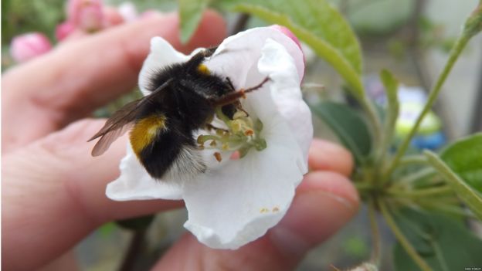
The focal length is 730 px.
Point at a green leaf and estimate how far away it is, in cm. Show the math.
Pixel: (391, 106)
Opposite edges: (386, 150), (390, 72)
Size in the image = sqrt((390 - 386)^2 + (150 - 72)^2) = 78 px
Physical size ≈ 1.7 cm
Depth = focal length * physical size / size in the image = 730 * 1.7 / 78 = 15.9 cm
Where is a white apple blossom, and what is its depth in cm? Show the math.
Pixel: (253, 174)
Opposite edges: (202, 242), (280, 28)
Size in the image = sqrt((280 - 202)^2 + (242 - 28)^2) = 228 px
Physical size ≈ 3.9 cm
Depth = focal length * physical size / size in the image = 730 * 3.9 / 228 = 12.5 cm
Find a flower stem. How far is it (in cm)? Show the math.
Pixel: (429, 101)
Opposite edges: (385, 178), (466, 35)
Size in the image = sqrt((466 - 385)^2 + (178 - 35)^2) = 164 px
Physical size ≈ 3.1 cm
Depth = focal length * physical size / size in the image = 730 * 3.1 / 164 = 13.8 cm
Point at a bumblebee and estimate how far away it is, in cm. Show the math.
Pixel: (172, 116)
Opposite edges: (93, 155), (268, 78)
Size in the image = sqrt((268 - 93)^2 + (155 - 78)^2) = 191 px
Physical size ≈ 3.1 cm
Depth = focal length * physical size / size in the image = 730 * 3.1 / 191 = 11.8 cm
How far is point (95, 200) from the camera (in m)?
0.154
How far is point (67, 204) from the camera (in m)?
0.155
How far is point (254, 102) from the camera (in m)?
0.130
